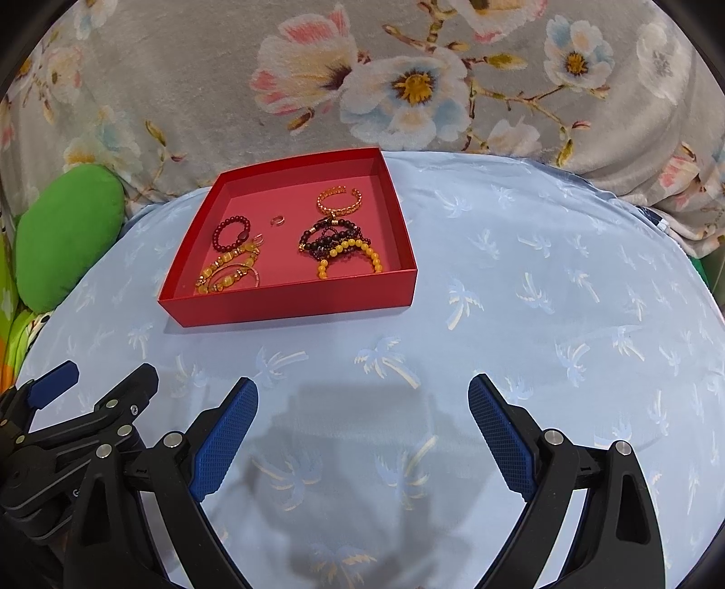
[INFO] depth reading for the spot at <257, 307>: 232 mm
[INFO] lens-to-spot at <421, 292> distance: 263 mm
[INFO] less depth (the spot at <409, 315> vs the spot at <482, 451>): the spot at <482, 451>
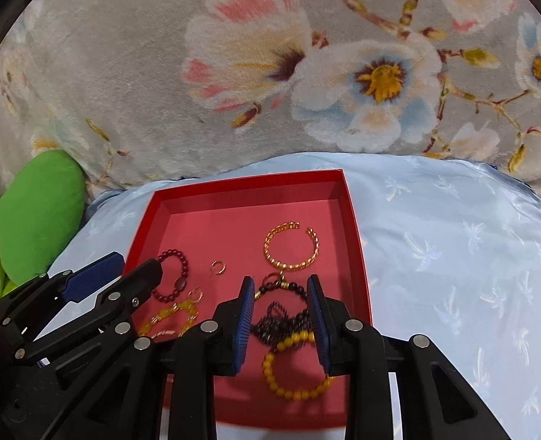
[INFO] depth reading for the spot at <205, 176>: 420 mm
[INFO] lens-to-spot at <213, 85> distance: 260 mm
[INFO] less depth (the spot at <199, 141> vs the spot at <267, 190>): the spot at <267, 190>
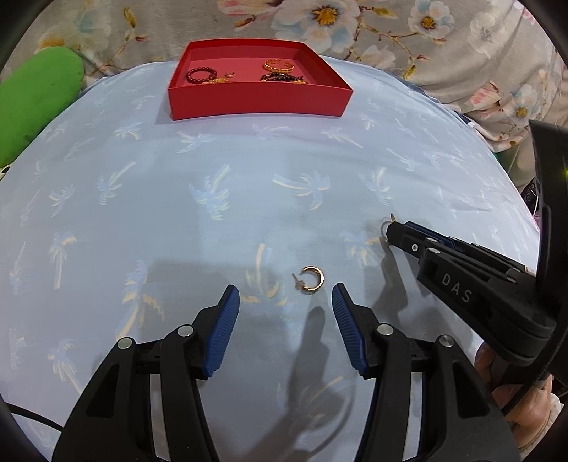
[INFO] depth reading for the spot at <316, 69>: 318 mm
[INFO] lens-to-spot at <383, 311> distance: 137 mm
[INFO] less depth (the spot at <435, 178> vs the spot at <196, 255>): the spot at <196, 255>
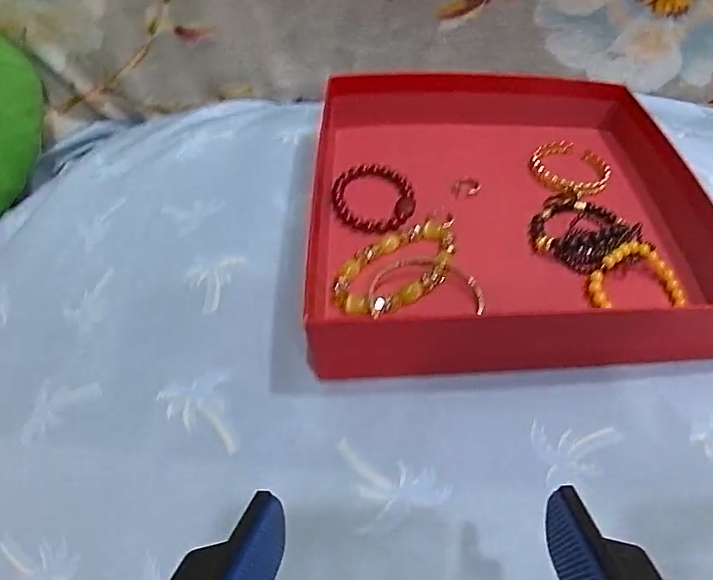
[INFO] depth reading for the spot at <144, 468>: 221 mm
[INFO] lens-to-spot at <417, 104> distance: 400 mm
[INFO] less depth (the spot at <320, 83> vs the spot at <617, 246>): the spot at <617, 246>
